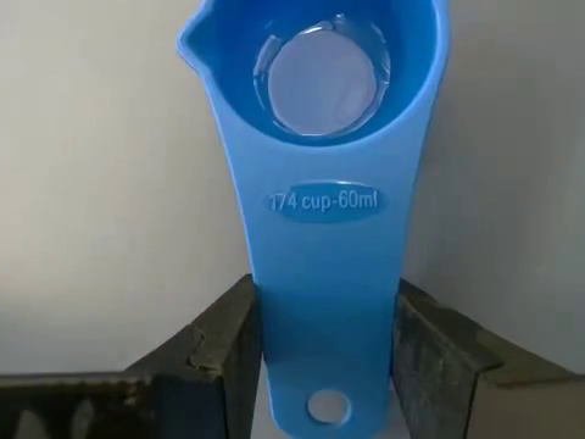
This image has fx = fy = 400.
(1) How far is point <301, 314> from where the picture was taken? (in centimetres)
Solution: 9.4 centimetres.
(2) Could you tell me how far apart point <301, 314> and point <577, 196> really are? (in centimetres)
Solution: 7.6 centimetres.
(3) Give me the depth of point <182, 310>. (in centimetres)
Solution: 12.8 centimetres.
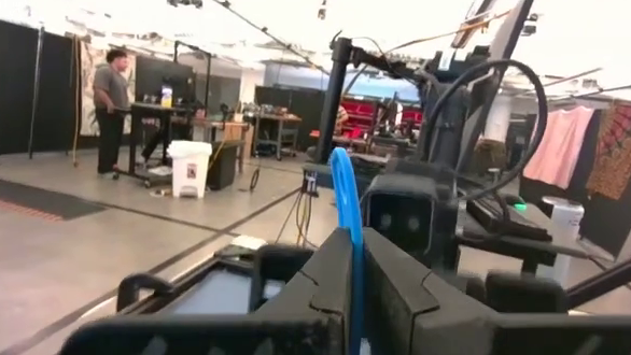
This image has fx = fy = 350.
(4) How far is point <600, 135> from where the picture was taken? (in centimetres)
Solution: 402.2 centimetres.
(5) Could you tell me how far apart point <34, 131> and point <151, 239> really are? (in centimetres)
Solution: 327.5 centimetres.
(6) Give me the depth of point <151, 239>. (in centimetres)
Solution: 279.4 centimetres.
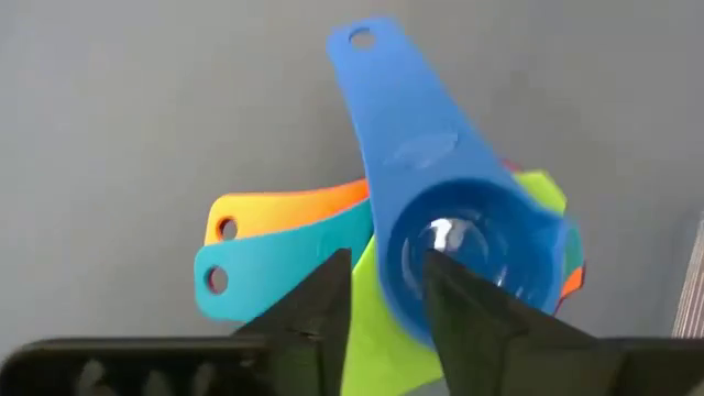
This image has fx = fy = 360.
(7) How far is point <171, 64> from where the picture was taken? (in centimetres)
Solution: 20.1 centimetres.
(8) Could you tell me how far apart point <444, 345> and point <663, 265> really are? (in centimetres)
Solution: 17.5 centimetres.
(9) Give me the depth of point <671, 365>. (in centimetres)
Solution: 3.5 centimetres.
